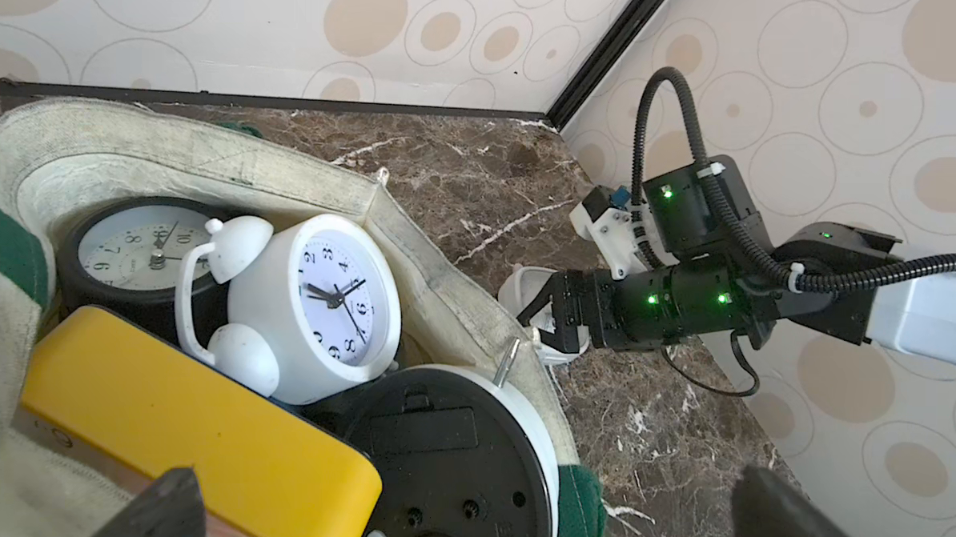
Input: need to line the fingers up with the canvas bag at pixel (7, 510), which way, left or right? Tell me briefly.
Output: Left!
Input: I'm aiming for the yellow clock at pixel (125, 406): left or right from here? Answer in a sentence.
Output: I'm going with left.
Input: Moving forward 6.4cm along where it's aimed, does the hand stay short of the canvas bag at pixel (7, 510)?
Output: No
Input: Please estimate how far the yellow clock at pixel (125, 406) lies ahead of the gripper tips along its pointing axis. Tell me briefly.
Output: About 7.7cm.
